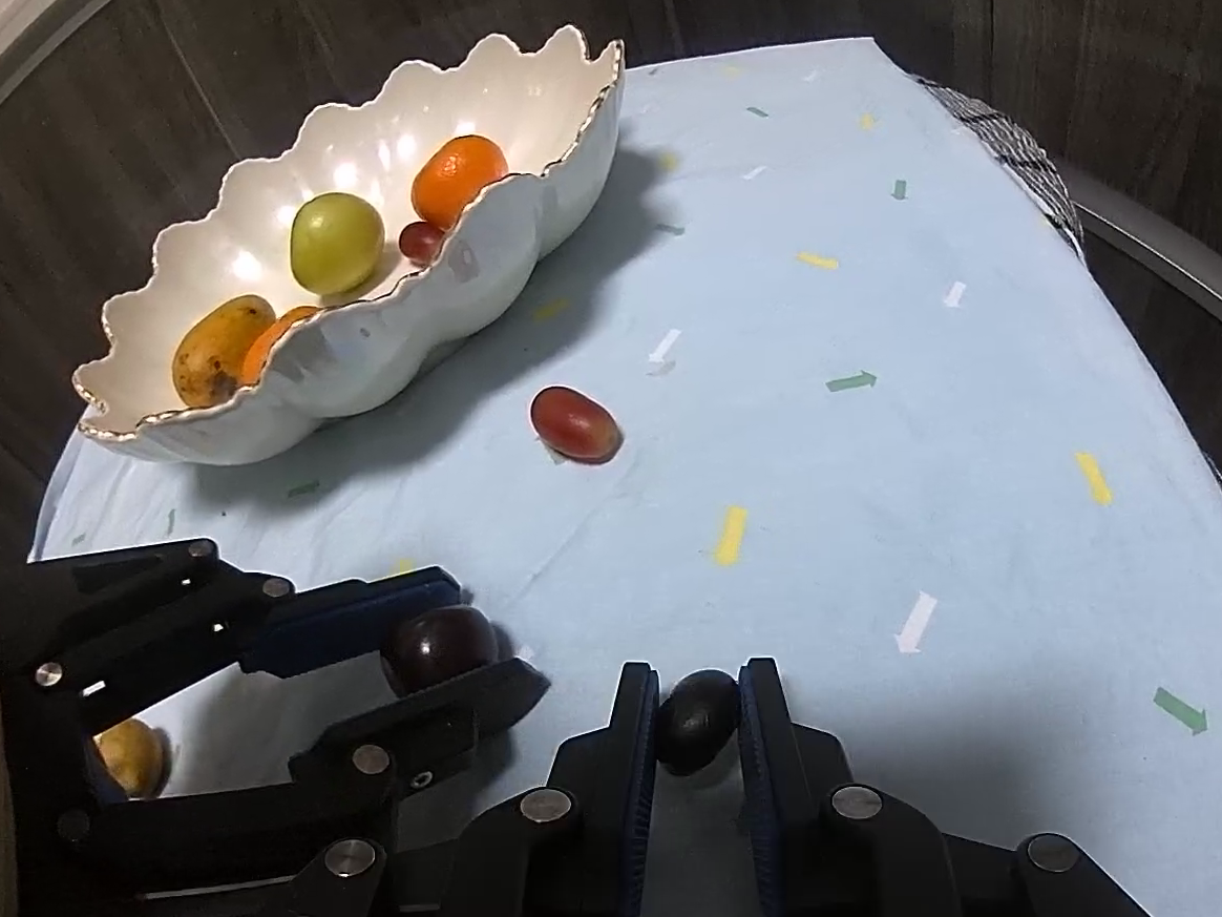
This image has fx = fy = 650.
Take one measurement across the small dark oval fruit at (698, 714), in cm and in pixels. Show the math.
Physical span ≈ 2.0 cm
Edges: (698, 671), (698, 770)
Span in pixels = 770 - 671 = 99 px
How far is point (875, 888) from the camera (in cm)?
6.3
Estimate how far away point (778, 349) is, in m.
0.190
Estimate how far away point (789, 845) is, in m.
0.074
